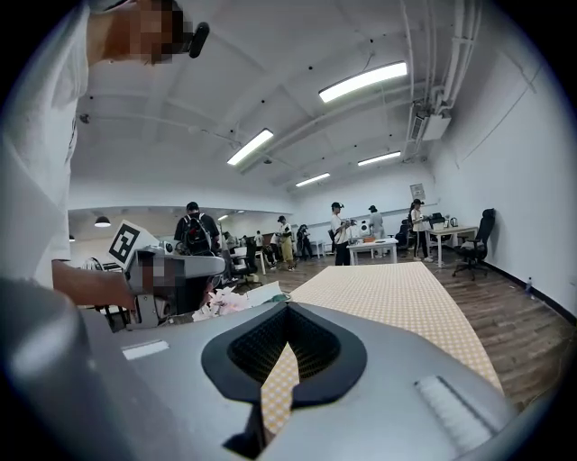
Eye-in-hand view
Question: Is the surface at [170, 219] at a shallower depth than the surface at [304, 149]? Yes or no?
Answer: no

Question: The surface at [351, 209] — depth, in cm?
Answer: 472 cm

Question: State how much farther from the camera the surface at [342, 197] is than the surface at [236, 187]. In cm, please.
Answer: 100 cm

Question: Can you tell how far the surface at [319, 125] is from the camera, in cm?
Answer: 251 cm

